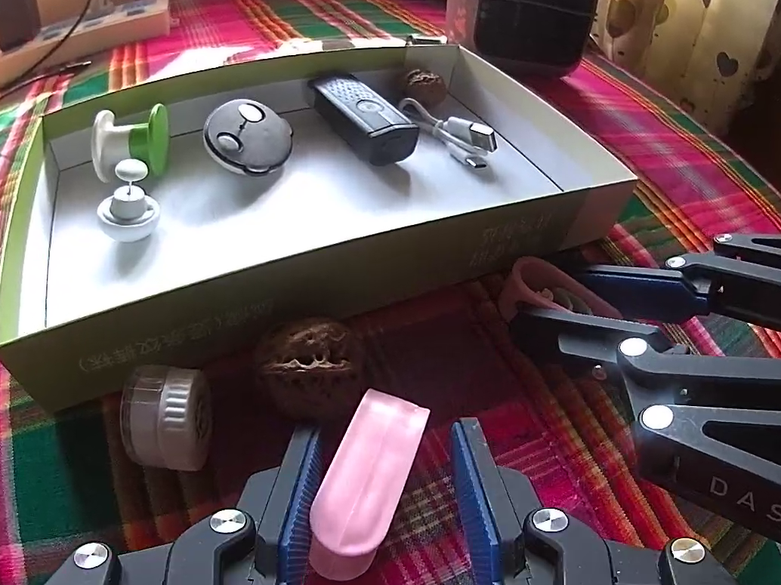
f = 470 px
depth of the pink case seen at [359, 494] 4 inches.
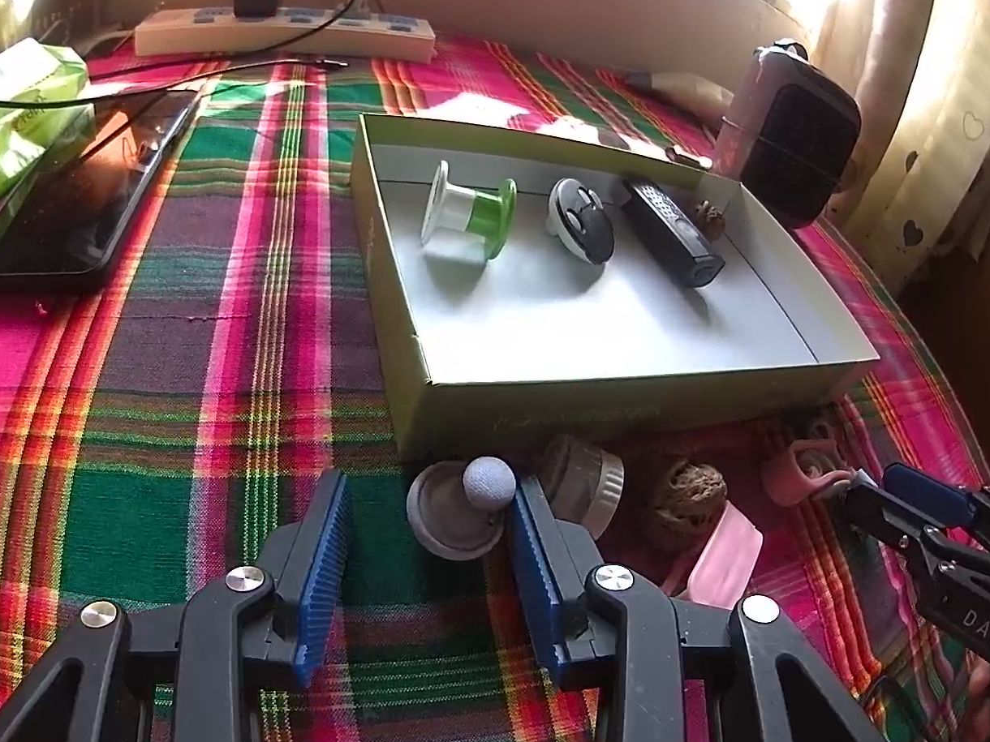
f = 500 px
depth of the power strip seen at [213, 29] 12 inches.
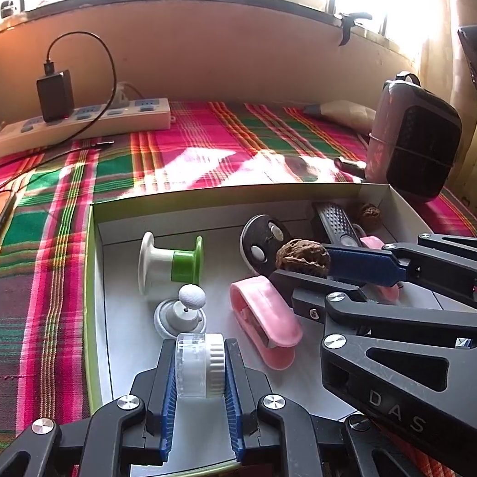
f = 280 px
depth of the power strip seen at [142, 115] 12 inches.
